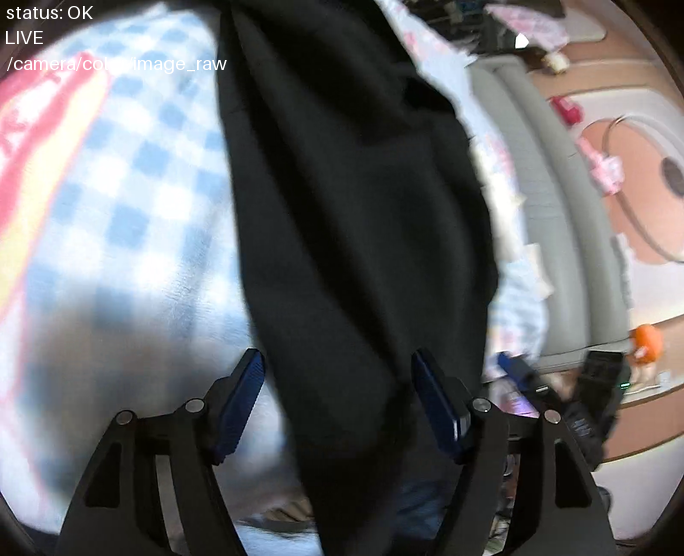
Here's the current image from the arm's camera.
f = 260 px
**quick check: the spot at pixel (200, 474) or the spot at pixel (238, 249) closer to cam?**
the spot at pixel (200, 474)

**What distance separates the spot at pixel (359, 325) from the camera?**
approximately 12.5 cm

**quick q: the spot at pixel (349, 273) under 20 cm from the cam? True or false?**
true

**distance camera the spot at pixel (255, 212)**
approximately 11.9 cm

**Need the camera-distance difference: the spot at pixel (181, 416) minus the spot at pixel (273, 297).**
approximately -5.5 cm

